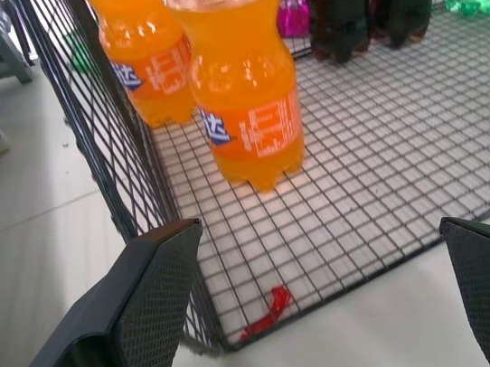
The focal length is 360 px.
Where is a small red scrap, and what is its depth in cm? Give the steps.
Pixel: (281, 298)
Opposite edges: (254, 335), (286, 288)
Size in pixels = √((286 - 254)² + (335 - 288)²) = 57 px
True size ≈ 2.9 cm
Distance from the camera = focal length × true size / size in pixels = 360 × 2.9 / 57 = 18.3 cm
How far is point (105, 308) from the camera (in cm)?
6.2
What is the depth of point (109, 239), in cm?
23.4
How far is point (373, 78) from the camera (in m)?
0.334
